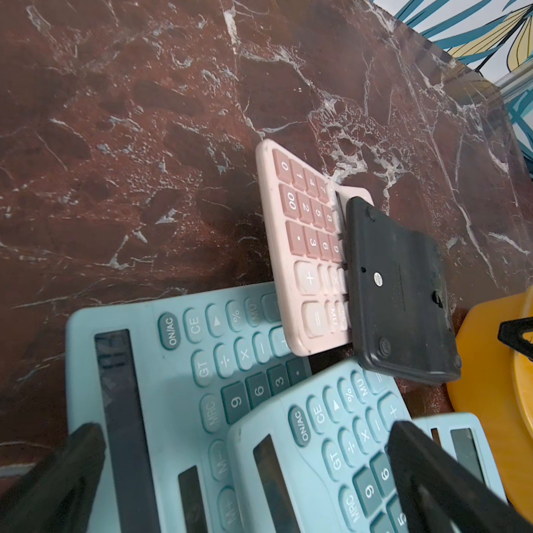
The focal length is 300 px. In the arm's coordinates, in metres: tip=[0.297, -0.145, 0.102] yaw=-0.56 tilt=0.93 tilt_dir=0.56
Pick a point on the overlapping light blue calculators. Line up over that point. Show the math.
Overlapping light blue calculators: pixel (170, 370)
Spot straight below the gripper: (183, 415)
Error right in the picture ~ -0.007 m
Error up in the picture ~ 0.019 m
Picture right, in the arm's axes = (cos(yaw), sin(yaw)) = (cos(-0.56), sin(-0.56)) = (0.847, -0.531)
Picture up, in the arm's axes = (-sin(yaw), cos(yaw)) = (0.531, 0.847)
Move = error right * picture right + error up * picture up = -0.007 * (0.847, -0.531) + 0.019 * (0.531, 0.847) = (0.004, 0.020) m
New position = tip + move = (0.297, -0.145) + (0.004, 0.020) = (0.301, -0.125) m
Length of the move = sqrt(0.004**2 + 0.020**2) = 0.02040 m
Lined up before the move (within 0.02 m)? 0.02040 >= 0.02, so no
